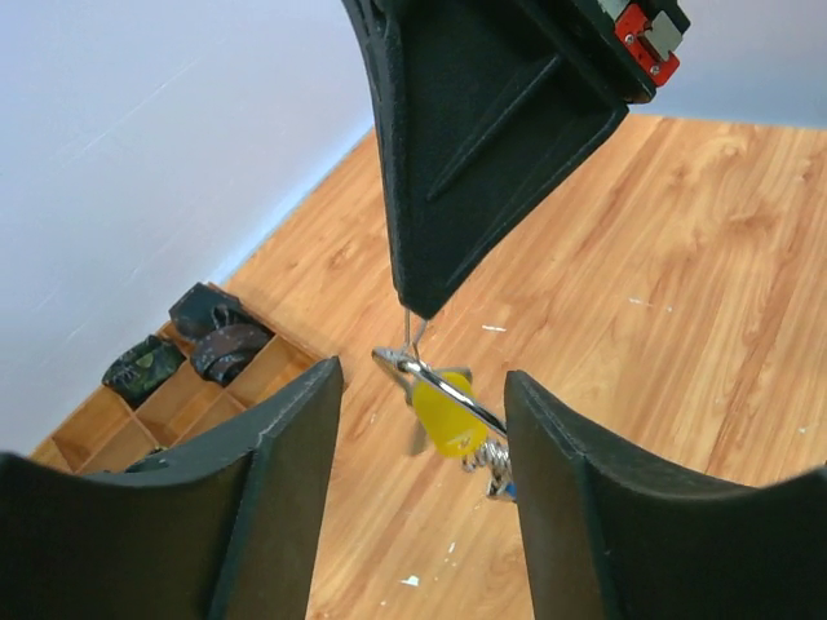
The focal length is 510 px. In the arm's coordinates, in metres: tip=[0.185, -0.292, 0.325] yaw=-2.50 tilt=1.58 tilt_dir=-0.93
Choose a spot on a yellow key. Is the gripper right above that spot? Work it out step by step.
Yellow key: pixel (455, 432)
Spot straight below the gripper: (451, 431)
Gap right in the picture ≈ 0.001 m
Gap up in the picture ≈ 0.001 m
Picture right, in the arm's axes = (cos(yaw), sin(yaw)) = (cos(-2.50), sin(-2.50)) = (-0.801, -0.598)
Picture up, in the arm's axes = (-sin(yaw), cos(yaw)) = (0.598, -0.801)
Move = gap right · picture right + gap up · picture up = 0.001 · (-0.801, -0.598) + 0.001 · (0.598, -0.801) = (0.000, -0.001) m
New position = tip + move = (0.185, -0.292) + (0.000, -0.001) = (0.185, -0.293) m
Length of the move = √(0.000² + (-0.001)²) = 0.001 m
Lined up (within 0.02 m)? 0.001 < 0.02, so yes
